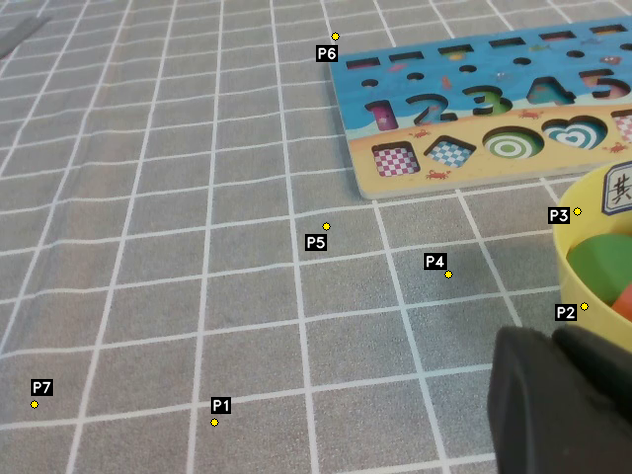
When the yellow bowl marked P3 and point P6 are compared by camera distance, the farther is point P6.
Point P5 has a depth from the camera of 35 cm.
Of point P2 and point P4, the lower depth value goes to point P2.
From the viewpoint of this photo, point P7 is 28 cm away.
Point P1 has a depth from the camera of 26 cm.
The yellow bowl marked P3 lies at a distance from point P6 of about 35 cm.
